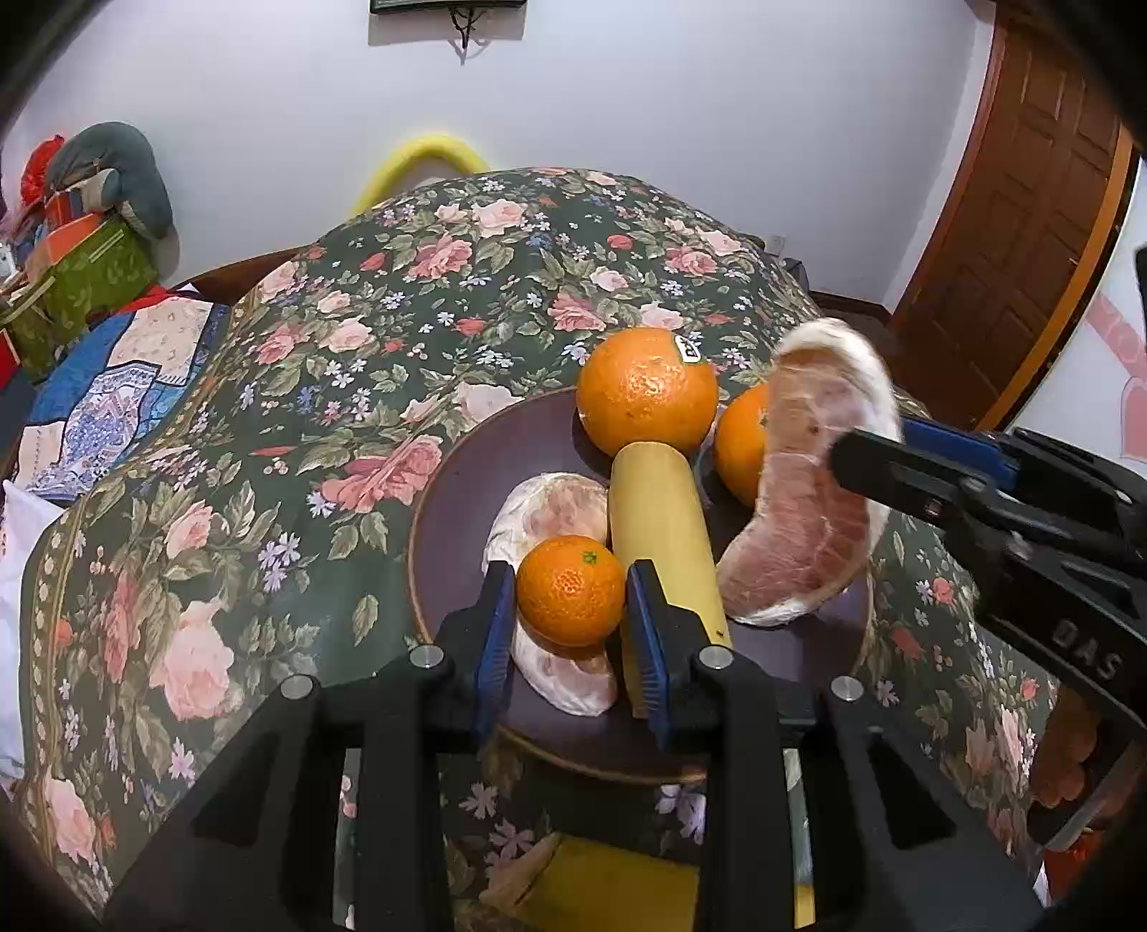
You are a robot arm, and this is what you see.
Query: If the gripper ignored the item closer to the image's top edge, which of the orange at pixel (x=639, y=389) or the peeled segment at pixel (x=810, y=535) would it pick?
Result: the peeled segment
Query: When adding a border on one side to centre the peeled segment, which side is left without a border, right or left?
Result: left
